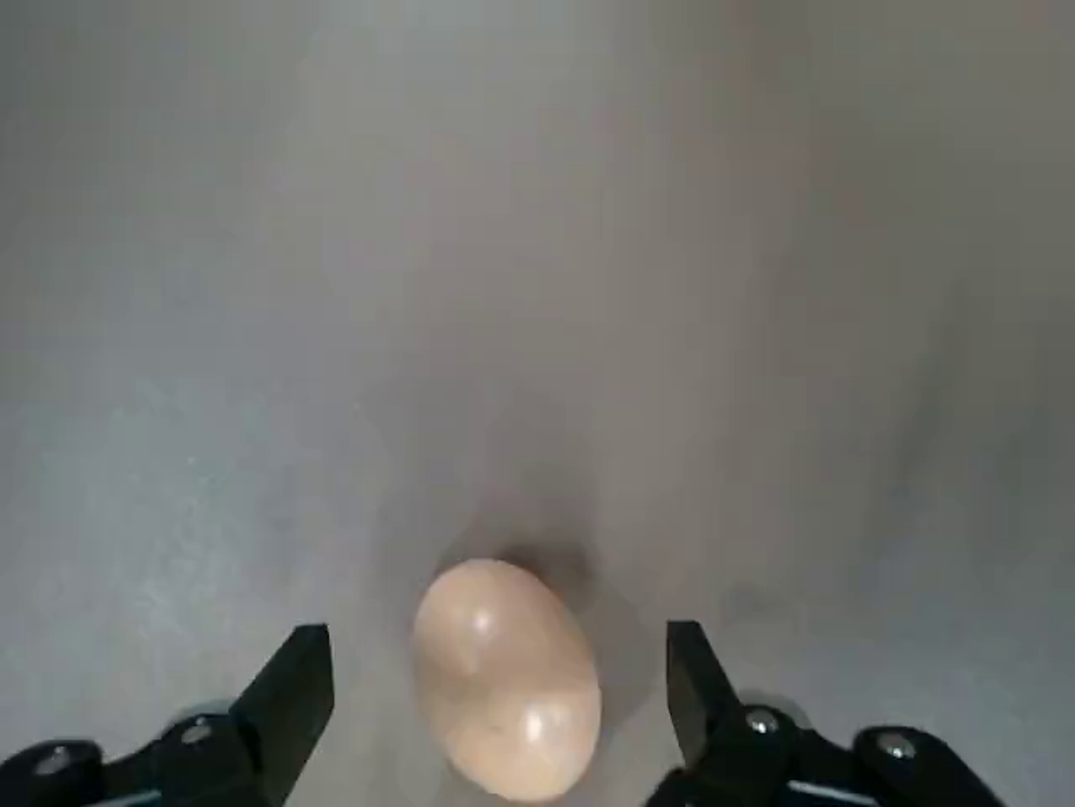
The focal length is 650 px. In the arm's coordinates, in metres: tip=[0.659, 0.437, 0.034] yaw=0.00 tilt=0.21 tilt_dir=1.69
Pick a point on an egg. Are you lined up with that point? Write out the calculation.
Egg: at (504, 678)
Going straight down, the gripper lands at: (504, 634)
Offset right in the image ≈ 0.001 m
Offset up in the image ≈ -0.007 m
Image right, in the arm's axes = (cos(yaw), sin(yaw)) = (cos(0.00), sin(0.00)) = (1.000, 0.000)
Image up, in the arm's axes = (-sin(yaw), cos(yaw)) = (0.000, 1.000)
Move = offset right × image right + offset up × image up = 0.001 × (1.000, 0.000) + (-0.007) × (0.000, 1.000) = (0.001, -0.007) m
Target = tip + move = (0.659, 0.437) + (0.001, -0.007) = (0.660, 0.430) m
Length of the move = √(0.001² + (-0.007)²) = 0.007 m
Lined up (within 0.02 m)? 0.007 < 0.02, so yes
